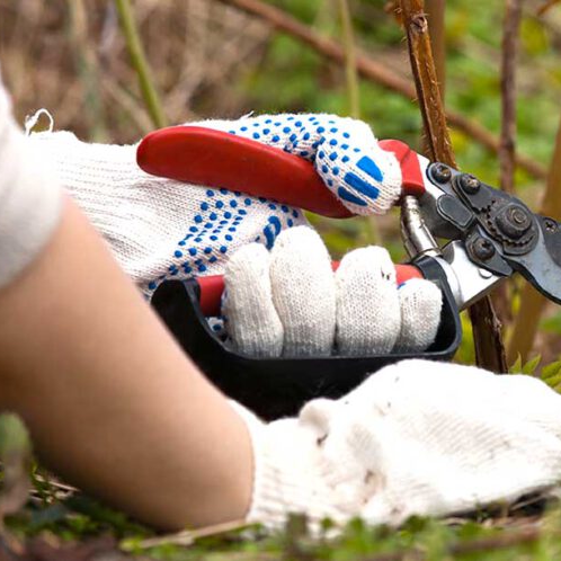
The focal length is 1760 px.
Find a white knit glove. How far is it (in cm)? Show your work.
Pixel: (205, 213)
Endpoints: (83, 210), (398, 166)
Span in the image = sqrt((398 - 83)^2 + (210 - 166)^2) = 318 px
Actual span ≈ 12.9 cm
Distance from the camera = focal length * actual span / span in the image = 1760 * 12.9 / 318 = 71.4 cm
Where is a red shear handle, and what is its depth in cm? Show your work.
Pixel: (254, 167)
Endpoints: (136, 151), (423, 189)
Span in the image = sqrt((423 - 136)^2 + (189 - 151)^2) = 290 px
Actual span ≈ 11.7 cm
Distance from the camera = focal length * actual span / span in the image = 1760 * 11.7 / 290 = 71.0 cm
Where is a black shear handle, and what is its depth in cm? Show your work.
Pixel: (286, 372)
Endpoints: (187, 352), (453, 354)
Span in the image = sqrt((453 - 187)^2 + (354 - 352)^2) = 266 px
Actual span ≈ 10.2 cm
Distance from the camera = focal length * actual span / span in the image = 1760 * 10.2 / 266 = 67.5 cm
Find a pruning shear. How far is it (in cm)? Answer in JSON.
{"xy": [426, 216], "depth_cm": 73.8}
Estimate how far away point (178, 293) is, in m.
0.674
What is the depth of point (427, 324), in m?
0.692
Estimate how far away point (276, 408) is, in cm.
68.4
